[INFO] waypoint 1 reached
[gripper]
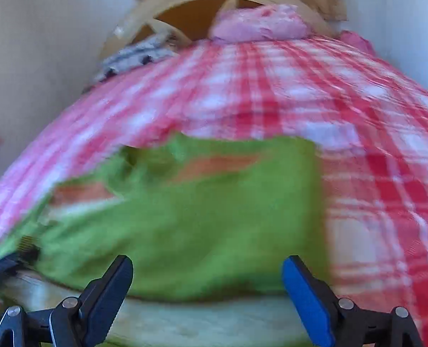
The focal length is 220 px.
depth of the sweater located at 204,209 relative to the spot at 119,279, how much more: approx. 4.0in
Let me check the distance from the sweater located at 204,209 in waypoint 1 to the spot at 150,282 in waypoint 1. approx. 3.0in
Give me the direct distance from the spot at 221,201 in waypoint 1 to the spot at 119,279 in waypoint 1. approx. 4.7in
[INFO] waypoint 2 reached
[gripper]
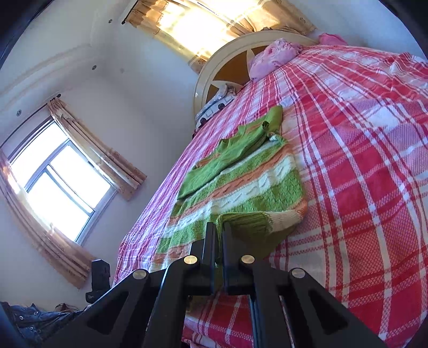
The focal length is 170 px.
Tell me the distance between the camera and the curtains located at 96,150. approx. 59.1in
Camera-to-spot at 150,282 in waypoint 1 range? approx. 5.6in
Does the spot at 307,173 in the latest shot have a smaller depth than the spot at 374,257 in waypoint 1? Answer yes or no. no
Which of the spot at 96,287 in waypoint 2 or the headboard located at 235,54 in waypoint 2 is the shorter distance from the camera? the spot at 96,287 in waypoint 2
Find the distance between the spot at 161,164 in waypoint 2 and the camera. approx. 84.4in
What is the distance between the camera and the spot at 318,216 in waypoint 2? approx. 5.9in
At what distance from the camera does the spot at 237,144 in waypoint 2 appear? approx. 18.0in
